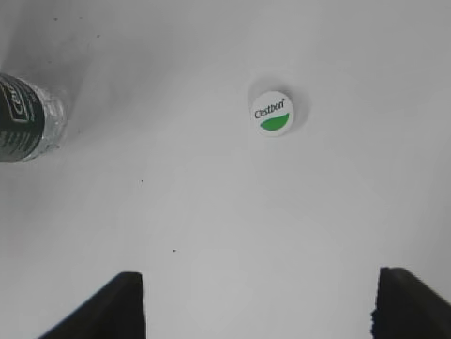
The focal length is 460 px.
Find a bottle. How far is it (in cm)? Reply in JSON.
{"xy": [14, 121], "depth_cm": 27.5}
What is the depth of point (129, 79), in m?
0.331
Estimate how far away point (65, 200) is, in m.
0.347
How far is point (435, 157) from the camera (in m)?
0.317
